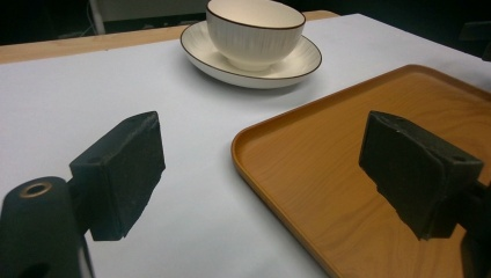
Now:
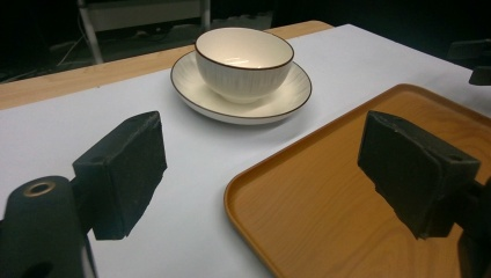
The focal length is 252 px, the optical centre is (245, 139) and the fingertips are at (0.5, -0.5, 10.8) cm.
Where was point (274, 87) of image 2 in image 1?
[284, 53]
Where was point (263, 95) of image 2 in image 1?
[273, 61]
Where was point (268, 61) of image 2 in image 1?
[278, 24]
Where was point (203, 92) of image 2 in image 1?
[213, 59]
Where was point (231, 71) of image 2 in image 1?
[241, 30]
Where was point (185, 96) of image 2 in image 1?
[195, 57]
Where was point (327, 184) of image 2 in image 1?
[334, 146]
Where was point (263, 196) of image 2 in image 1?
[271, 151]
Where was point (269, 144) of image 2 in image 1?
[277, 107]
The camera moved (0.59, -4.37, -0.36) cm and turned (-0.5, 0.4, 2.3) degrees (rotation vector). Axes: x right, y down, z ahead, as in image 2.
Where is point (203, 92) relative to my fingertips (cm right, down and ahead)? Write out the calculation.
In image 1: (213, 59)
Lens distortion: small
Corrected for the turn = (213, 59) rotated by (0.5, -0.4, -2.3) degrees = (208, 58)
Shift in y = 58 - 92 = -34 px
Pixels from centre = 58 - 139 = -81 px
Depth = (focal length * move down - pixels from centre * move ahead) / shift = (252 * (-4.37) - (-81) * (-0.36)) / (-34) = (-1101.24 - 29.16) / (-34) = -1130.4 / (-34) = 33.2 cm
Right of the camera = (x - centre x) * depth / focal length = (203 - 245) * 33.2 / 252 = -5.5 cm
Down from the camera = (y - centre y) * depth / focal length = (92 - 139) * 33.2 / 252 = -6.2 cm
From the fingertips = (right, down, depth) - fingertips = (-5.5, -6.2, 33.2) - (0.5, -0.5, 10.8) = (-6.0, -5.7, 22.4) cm
Is that point where the fingertips would close? no
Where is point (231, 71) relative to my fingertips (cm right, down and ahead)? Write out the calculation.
In image 1: (241, 30)
Lens distortion: small
Corrected for the turn = (241, 30) rotated by (0.5, -0.4, -2.3) degrees = (235, 28)
Shift in y = 28 - 71 = -43 px
Pixels from centre = 28 - 139 = -111 px
Depth = (focal length * move down - pixels from centre * move ahead) / shift = (252 * (-4.37) - (-111) * (-0.36)) / (-43) = (-1101.24 - 39.96) / (-43) = -1141.2 / (-43) = 26.5 cm
Right of the camera = (x - centre x) * depth / focal length = (231 - 245) * 26.5 / 252 = -1.5 cm
Down from the camera = (y - centre y) * depth / focal length = (71 - 139) * 26.5 / 252 = -7.2 cm
From the fingertips = (right, down, depth) - fingertips = (-1.5, -7.2, 26.5) - (0.5, -0.5, 10.8) = (-2.0, -6.7, 15.7) cm
Is that point where the fingertips would close? no
